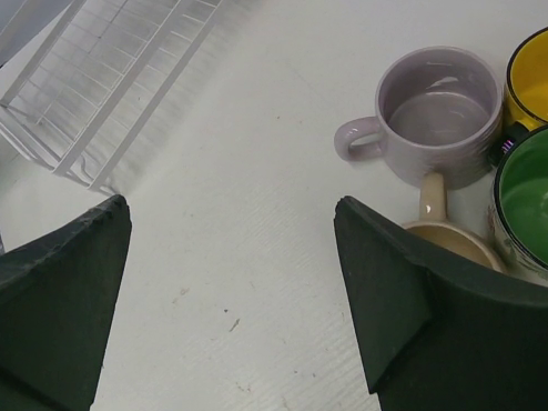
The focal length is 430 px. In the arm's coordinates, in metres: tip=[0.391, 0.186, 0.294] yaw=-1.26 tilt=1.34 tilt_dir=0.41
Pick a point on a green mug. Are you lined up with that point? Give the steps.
Green mug: at (539, 209)
Where the gripper would land if lowered vertically: (361, 295)
Gap right in the picture ≈ 0.149 m
Gap up in the picture ≈ 0.057 m
Picture right, in the arm's axes = (cos(yaw), sin(yaw)) = (cos(-1.26), sin(-1.26)) = (0.306, -0.952)
Picture up, in the arm's axes = (-sin(yaw), cos(yaw)) = (0.952, 0.306)
Move = gap right × picture right + gap up × picture up = 0.149 × (0.306, -0.952) + 0.057 × (0.952, 0.306) = (0.100, -0.124) m
New position = tip + move = (0.391, 0.186) + (0.100, -0.124) = (0.491, 0.062) m
Length of the move = √(0.100² + (-0.124)²) = 0.159 m
Lined up (within 0.02 m)? 0.159 ≥ 0.02, so no
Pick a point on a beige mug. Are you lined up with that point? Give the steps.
Beige mug: at (433, 228)
Where the gripper would land if lowered vertically: (361, 295)
Gap right in the picture ≈ 0.066 m
Gap up in the picture ≈ 0.031 m
Picture right, in the arm's axes = (cos(yaw), sin(yaw)) = (cos(-1.26), sin(-1.26)) = (0.306, -0.952)
Picture up, in the arm's axes = (-sin(yaw), cos(yaw)) = (0.952, 0.306)
Move = gap right × picture right + gap up × picture up = 0.066 × (0.306, -0.952) + 0.031 × (0.952, 0.306) = (0.050, -0.053) m
New position = tip + move = (0.391, 0.186) + (0.050, -0.053) = (0.441, 0.133) m
Length of the move = √(0.050² + (-0.053)²) = 0.073 m
Lined up (within 0.02 m)? 0.073 ≥ 0.02, so no
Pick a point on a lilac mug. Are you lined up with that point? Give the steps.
Lilac mug: at (436, 122)
Where the gripper would land if lowered vertically: (361, 295)
Gap right in the picture ≈ 0.088 m
Gap up in the picture ≈ 0.149 m
Picture right, in the arm's axes = (cos(yaw), sin(yaw)) = (cos(-1.26), sin(-1.26)) = (0.306, -0.952)
Picture up, in the arm's axes = (-sin(yaw), cos(yaw)) = (0.952, 0.306)
Move = gap right × picture right + gap up × picture up = 0.088 × (0.306, -0.952) + 0.149 × (0.952, 0.306) = (0.169, -0.038) m
New position = tip + move = (0.391, 0.186) + (0.169, -0.038) = (0.560, 0.148) m
Length of the move = √(0.169² + (-0.038)²) = 0.173 m
Lined up (within 0.02 m)? 0.173 ≥ 0.02, so no
